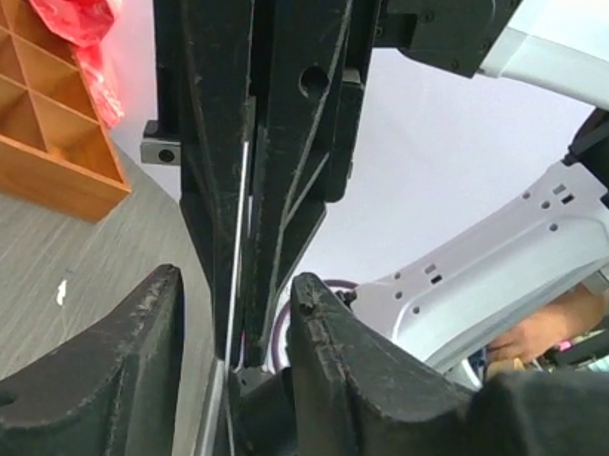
Nearer to camera: pixel (360, 264), or pixel (491, 0)?
pixel (491, 0)
What distance separates pixel (344, 430) from pixel (360, 264)?
about 30 inches
Pixel (516, 116): less than 50 inches from camera?
yes
Camera-to-pixel (471, 273) range?
about 18 inches
What's the 3D distance pixel (359, 369) to pixel (471, 273)?
about 15 inches
